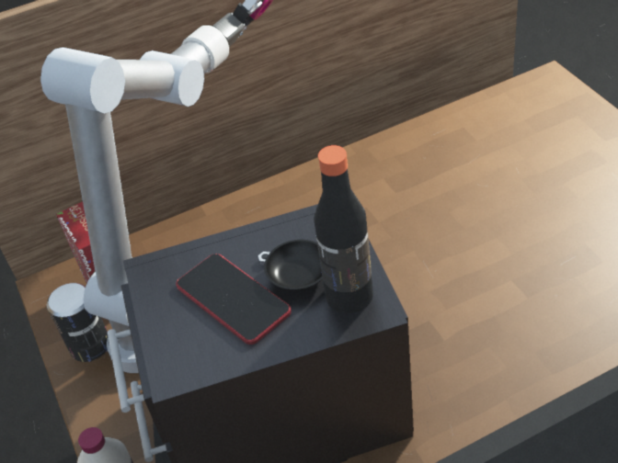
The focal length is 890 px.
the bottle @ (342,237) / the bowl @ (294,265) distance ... 17 cm
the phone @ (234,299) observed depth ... 112 cm
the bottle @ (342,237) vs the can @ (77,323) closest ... the bottle
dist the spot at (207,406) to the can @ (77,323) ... 37 cm
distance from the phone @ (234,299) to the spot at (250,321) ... 4 cm
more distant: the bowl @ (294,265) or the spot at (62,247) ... the spot at (62,247)
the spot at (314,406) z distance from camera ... 113 cm
